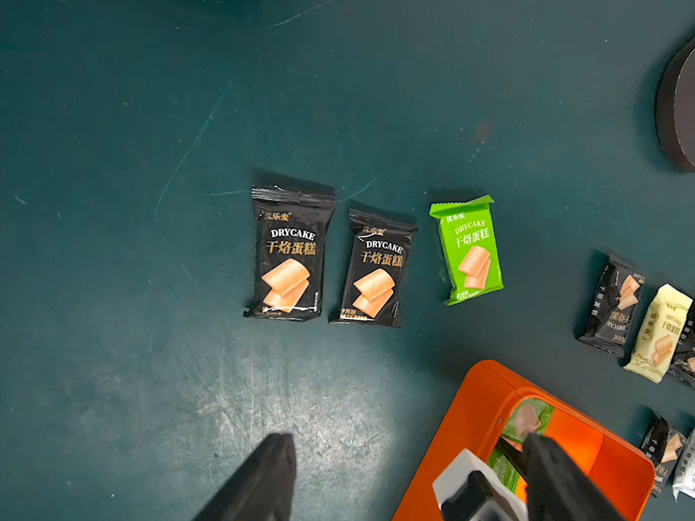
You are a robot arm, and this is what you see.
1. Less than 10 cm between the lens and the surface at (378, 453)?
No
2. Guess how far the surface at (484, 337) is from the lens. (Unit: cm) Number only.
30.6
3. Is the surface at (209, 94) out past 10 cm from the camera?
Yes
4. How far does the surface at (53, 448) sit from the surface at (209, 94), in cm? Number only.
21.6
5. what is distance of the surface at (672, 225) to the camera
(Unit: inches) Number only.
13.1
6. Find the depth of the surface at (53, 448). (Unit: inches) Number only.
10.2
